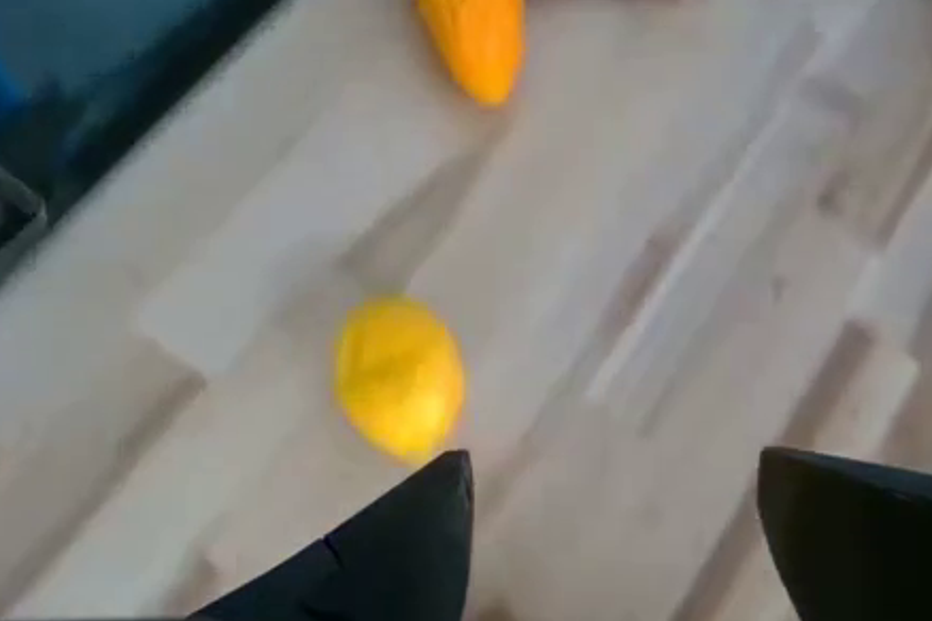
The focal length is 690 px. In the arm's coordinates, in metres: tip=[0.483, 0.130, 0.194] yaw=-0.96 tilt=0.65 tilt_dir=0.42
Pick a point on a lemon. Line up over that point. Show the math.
Lemon: at (401, 375)
Where the gripper would land: (515, 523)
Offset right in the picture ≈ -0.048 m
Offset up in the picture ≈ 0.052 m
Picture right, in the arm's axes = (cos(yaw), sin(yaw)) = (cos(-0.96), sin(-0.96)) = (0.574, -0.819)
Picture up, in the arm's axes = (-sin(yaw), cos(yaw)) = (0.819, 0.574)
Move = offset right · picture right + offset up · picture up = -0.048 · (0.574, -0.819) + 0.052 · (0.819, 0.574) = (0.015, 0.069) m
Target = tip + move = (0.483, 0.130) + (0.015, 0.069) = (0.498, 0.199) m
Distance to move = √(0.015² + 0.069²) = 0.071 m
Lined up to begin with (within 0.02 m)? 0.071 ≥ 0.02, so no
